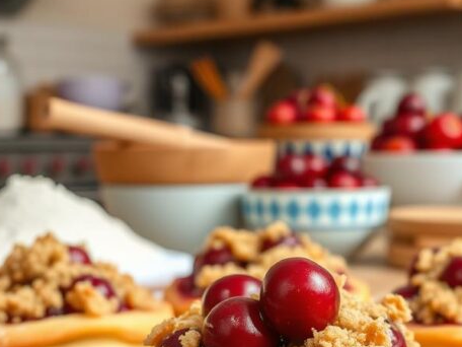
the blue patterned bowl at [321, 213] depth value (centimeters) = 118.7
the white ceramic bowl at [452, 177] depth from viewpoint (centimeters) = 129.4
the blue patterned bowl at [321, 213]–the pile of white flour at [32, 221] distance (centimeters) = 25.5
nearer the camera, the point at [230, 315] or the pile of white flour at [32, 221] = point at [230, 315]
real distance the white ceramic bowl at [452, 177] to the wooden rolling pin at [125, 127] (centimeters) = 31.3
